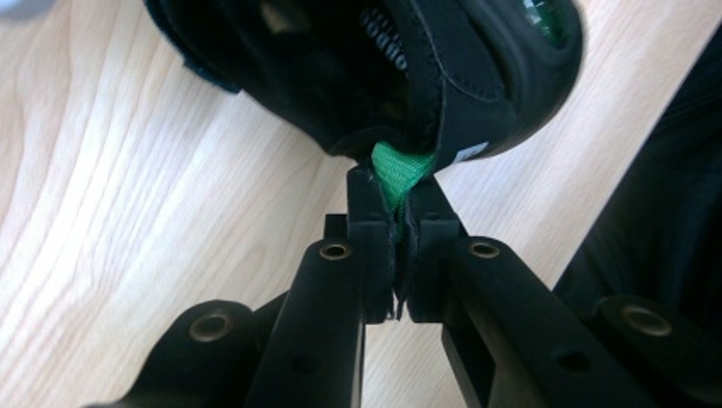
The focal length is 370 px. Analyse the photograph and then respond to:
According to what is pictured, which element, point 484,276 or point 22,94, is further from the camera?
point 22,94

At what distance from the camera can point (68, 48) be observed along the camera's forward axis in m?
0.164

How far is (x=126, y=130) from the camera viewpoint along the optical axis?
166 mm

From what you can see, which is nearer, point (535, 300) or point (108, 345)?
point (535, 300)

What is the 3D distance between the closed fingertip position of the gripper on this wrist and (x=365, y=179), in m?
0.005

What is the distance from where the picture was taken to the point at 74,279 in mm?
170

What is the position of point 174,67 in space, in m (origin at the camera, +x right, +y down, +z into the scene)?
(-0.084, -0.062, 0.165)

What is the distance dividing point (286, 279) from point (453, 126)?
0.111 meters

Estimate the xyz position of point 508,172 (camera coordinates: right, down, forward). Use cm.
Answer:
(6.8, -1.5, 17.0)

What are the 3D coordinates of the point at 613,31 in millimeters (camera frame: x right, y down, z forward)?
(115, -79, 167)

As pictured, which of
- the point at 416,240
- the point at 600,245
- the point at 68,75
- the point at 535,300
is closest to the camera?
the point at 535,300

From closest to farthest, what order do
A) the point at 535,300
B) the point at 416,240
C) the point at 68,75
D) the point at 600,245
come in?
the point at 535,300 → the point at 416,240 → the point at 68,75 → the point at 600,245

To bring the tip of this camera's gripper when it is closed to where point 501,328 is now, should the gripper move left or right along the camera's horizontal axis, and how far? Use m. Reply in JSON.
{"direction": "right", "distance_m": 0.017}

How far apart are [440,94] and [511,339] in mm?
59

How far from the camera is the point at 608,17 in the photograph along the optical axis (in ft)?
0.547

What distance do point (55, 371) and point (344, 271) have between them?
0.183 meters

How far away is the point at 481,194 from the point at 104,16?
0.615 ft

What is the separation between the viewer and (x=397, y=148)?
4.19 inches

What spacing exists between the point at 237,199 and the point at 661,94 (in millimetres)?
201

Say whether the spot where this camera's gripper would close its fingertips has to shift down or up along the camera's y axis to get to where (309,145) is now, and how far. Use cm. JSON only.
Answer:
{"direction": "up", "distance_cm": 2.2}

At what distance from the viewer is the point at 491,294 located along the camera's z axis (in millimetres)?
65

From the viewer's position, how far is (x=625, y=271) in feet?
0.753

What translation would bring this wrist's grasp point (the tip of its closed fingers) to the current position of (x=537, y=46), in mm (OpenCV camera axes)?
(54, -48, 14)

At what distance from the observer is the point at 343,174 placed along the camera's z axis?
169 mm

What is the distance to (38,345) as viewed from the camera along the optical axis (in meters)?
0.171

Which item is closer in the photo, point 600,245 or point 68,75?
point 68,75

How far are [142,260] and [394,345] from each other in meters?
0.124
